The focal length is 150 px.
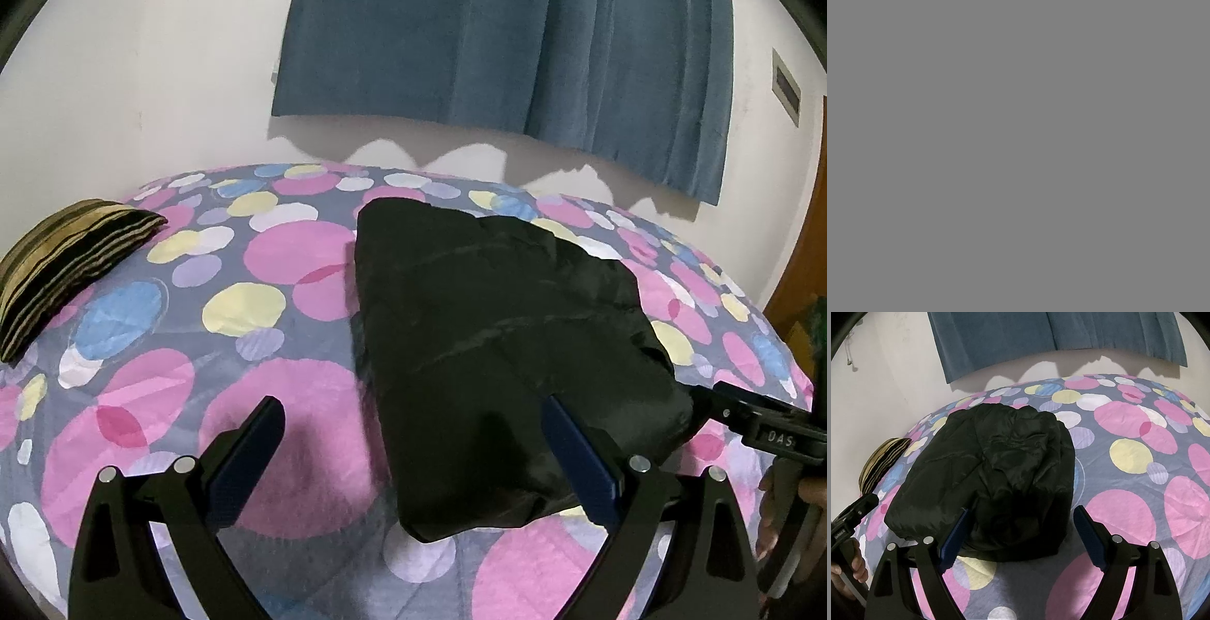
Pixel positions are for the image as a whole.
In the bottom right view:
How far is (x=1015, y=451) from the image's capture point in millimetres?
185

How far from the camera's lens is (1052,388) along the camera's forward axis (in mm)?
513

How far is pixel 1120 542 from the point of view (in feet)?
0.195

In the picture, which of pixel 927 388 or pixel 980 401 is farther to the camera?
pixel 927 388

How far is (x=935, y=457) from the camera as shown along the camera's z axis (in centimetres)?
18.5

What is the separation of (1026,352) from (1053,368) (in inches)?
7.26

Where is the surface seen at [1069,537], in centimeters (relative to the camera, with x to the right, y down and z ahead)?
(6.2, 8.9, 16.3)

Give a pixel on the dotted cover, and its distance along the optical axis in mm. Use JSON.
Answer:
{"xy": [1141, 477], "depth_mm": 186}

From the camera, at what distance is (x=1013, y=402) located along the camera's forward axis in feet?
1.701

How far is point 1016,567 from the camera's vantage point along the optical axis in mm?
150

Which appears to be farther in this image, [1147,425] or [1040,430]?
[1147,425]

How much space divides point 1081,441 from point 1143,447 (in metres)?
0.142

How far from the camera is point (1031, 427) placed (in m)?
0.209

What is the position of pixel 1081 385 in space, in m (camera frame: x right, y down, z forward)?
(0.235, -0.312, 0.475)

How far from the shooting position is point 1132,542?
128 mm

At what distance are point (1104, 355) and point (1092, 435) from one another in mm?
658

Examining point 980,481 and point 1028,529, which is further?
point 980,481

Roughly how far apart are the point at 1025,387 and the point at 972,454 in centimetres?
51.2
